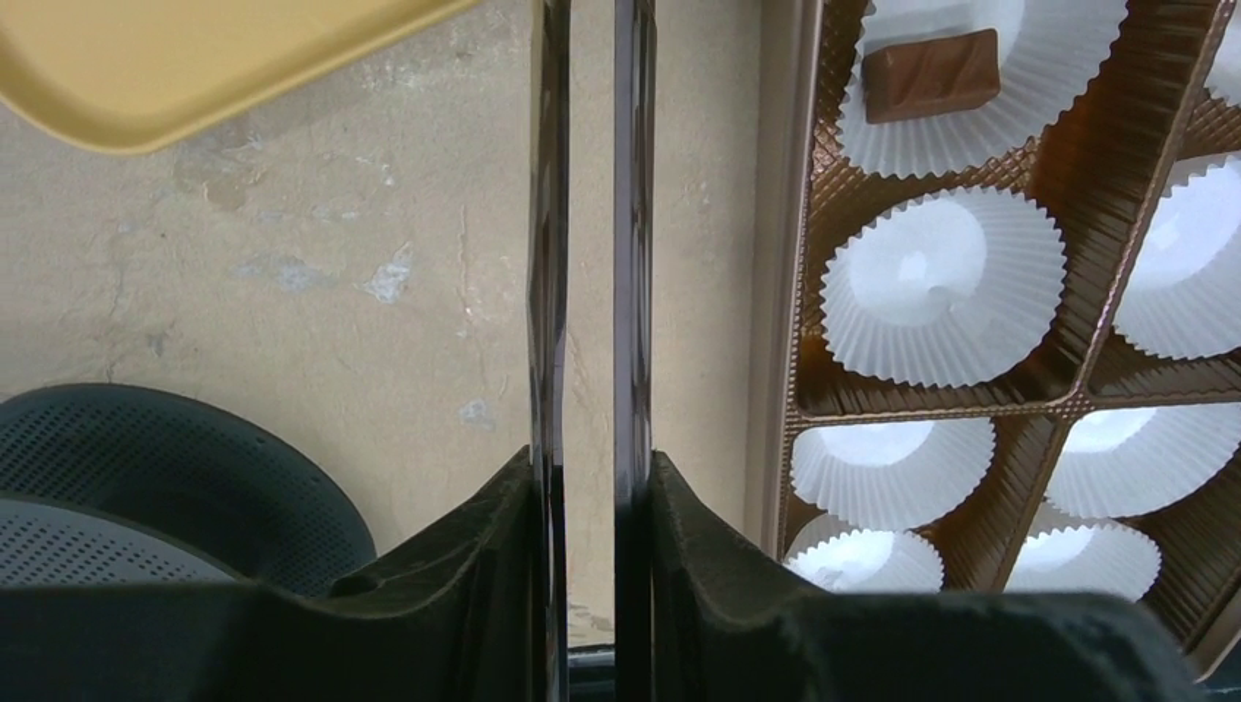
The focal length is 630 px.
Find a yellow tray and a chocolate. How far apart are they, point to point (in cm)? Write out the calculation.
Yellow tray: at (126, 72), depth ≈ 18.8 cm
Chocolate: at (932, 76), depth ≈ 18.1 cm
Difference across the image ≈ 23.9 cm
Depth difference = 18.8 - 18.1 = 0.7 cm
Straight-line distance = √(difference across the image² + depth difference²) = √(23.9² + 0.7²) = 23.9 cm
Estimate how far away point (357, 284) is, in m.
0.24
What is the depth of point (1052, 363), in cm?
21.1
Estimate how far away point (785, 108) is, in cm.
16.3
